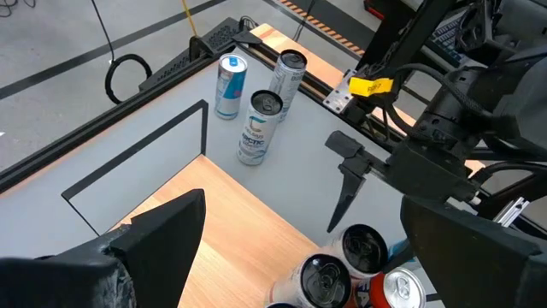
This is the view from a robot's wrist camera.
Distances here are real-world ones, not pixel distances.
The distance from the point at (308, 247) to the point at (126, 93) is 5.0 feet.
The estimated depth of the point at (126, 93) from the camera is 5.1 feet.
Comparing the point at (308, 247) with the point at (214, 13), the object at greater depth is the point at (214, 13).
